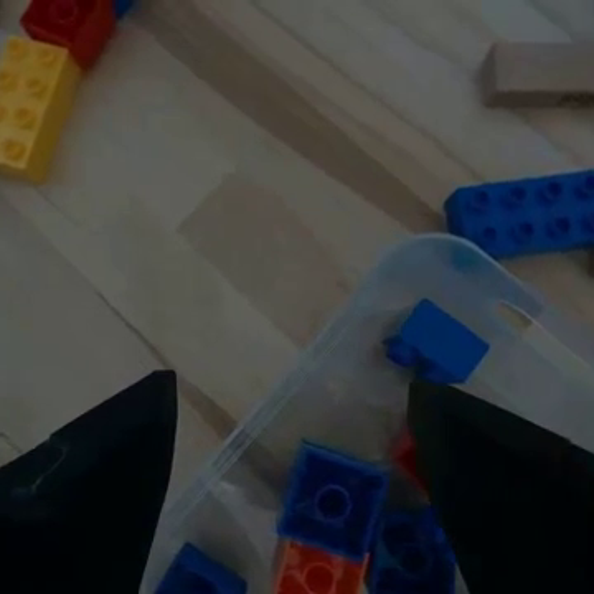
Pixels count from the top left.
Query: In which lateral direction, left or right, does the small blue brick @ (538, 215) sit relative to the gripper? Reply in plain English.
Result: Horizontally, the small blue brick @ (538, 215) is offset from the gripper to the right.
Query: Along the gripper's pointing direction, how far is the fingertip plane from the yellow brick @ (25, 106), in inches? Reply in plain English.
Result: Counting only the direction the gripper points, the yellow brick @ (25, 106) is ahead of the jaw tips by 6.8in.
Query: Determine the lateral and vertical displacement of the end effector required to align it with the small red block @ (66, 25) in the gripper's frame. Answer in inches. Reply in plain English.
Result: In the tool frame, pointing the fingers straight at the small red block @ (66, 25) calls for a shift of 3.8in to the left and 3.5in up.
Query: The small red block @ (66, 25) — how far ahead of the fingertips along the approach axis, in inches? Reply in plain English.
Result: The forward distance from the fingertips along the tool axis to the small red block @ (66, 25) is 7.4in.
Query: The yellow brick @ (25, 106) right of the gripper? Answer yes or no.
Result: no
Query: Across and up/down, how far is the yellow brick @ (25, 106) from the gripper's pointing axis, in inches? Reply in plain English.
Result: To line the gripper up with the yellow brick @ (25, 106) in its own frame, it should move 4.6in to the left and 2.1in up.
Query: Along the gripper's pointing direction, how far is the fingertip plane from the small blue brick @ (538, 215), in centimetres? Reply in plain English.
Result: Depth-wise, along the approach, the small blue brick @ (538, 215) lies in front of the fingers by 13.6cm.
